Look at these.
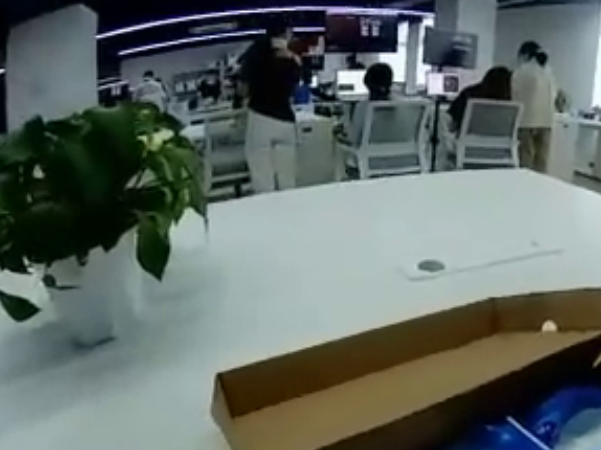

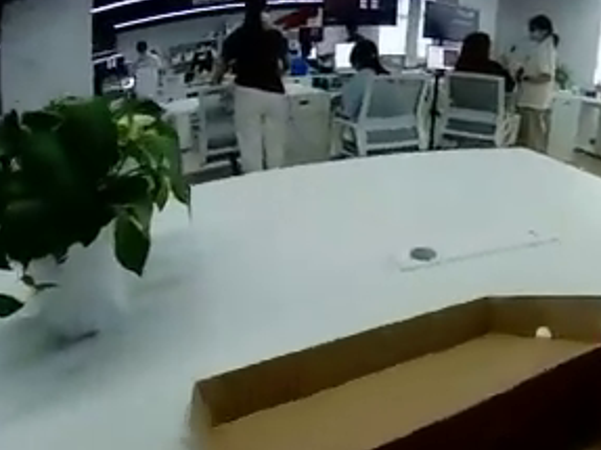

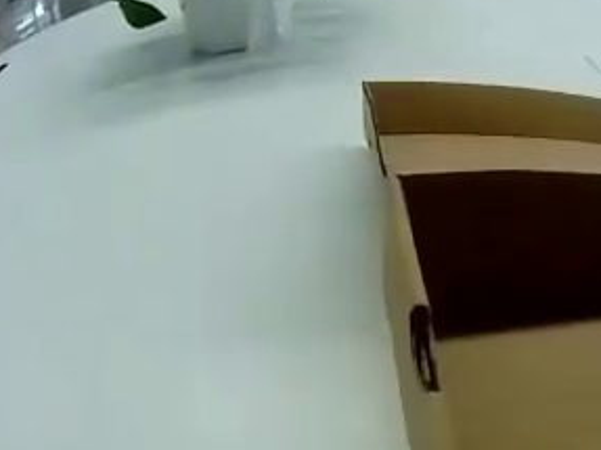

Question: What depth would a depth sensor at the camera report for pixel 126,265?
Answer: 29.1 cm

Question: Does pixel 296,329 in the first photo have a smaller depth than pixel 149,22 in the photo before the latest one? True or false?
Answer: true

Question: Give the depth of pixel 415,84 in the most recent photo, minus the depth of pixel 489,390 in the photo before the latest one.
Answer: 5.1 cm

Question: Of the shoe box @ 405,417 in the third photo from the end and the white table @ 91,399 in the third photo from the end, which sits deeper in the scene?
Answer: the white table

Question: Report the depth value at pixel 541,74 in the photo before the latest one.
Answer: 296.9 cm

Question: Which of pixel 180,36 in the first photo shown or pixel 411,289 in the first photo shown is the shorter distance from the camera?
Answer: pixel 411,289 in the first photo shown

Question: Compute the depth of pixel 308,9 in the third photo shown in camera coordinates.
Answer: 60.0 cm

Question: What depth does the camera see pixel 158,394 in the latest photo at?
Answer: 22.1 cm

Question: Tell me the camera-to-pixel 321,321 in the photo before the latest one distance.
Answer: 49.6 cm

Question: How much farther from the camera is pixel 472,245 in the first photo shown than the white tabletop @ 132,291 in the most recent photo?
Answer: 42.4 cm

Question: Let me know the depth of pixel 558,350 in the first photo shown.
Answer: 26.7 cm

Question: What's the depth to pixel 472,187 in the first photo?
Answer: 106.6 cm

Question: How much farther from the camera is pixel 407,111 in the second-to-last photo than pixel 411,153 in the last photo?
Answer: 246.7 cm

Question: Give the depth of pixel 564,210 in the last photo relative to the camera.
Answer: 17.4 cm

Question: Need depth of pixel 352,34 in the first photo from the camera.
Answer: 317.8 cm

